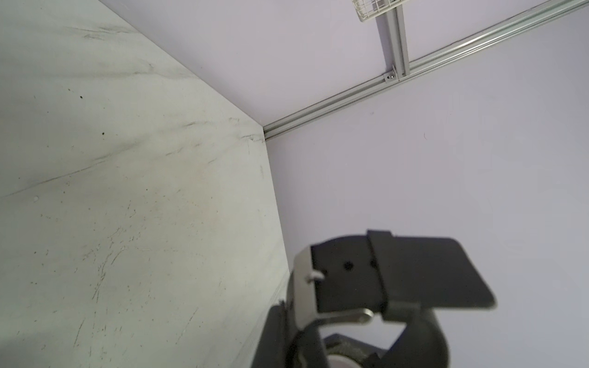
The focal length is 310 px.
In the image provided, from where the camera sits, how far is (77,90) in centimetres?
34.3

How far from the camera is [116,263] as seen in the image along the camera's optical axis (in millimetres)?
339

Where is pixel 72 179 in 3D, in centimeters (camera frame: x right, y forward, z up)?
(-22.4, 31.5, 0.6)

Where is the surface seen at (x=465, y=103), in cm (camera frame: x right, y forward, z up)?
(40.2, 72.2, 18.0)

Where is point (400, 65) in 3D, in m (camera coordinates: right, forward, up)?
(0.249, 0.714, 0.264)

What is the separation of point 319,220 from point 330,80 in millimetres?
328

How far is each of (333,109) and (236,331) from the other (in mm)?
548

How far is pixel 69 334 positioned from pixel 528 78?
89.3 cm

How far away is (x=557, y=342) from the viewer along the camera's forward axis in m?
0.613

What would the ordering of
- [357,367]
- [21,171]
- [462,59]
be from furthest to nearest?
[462,59], [21,171], [357,367]

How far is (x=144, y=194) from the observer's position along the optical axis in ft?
1.305

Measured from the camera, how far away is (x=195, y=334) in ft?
1.374

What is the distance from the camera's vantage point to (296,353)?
0.266ft

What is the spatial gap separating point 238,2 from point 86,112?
0.933 ft

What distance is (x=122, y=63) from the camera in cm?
41.5

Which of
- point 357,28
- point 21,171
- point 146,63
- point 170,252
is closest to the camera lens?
point 21,171

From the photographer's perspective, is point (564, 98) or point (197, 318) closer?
point (197, 318)

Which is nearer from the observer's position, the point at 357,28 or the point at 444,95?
the point at 357,28

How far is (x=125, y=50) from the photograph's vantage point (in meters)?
0.429

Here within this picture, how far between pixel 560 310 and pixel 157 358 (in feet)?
2.291

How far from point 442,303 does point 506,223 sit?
0.704 m

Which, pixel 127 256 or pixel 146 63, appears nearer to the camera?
pixel 127 256

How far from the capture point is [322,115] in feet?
2.770
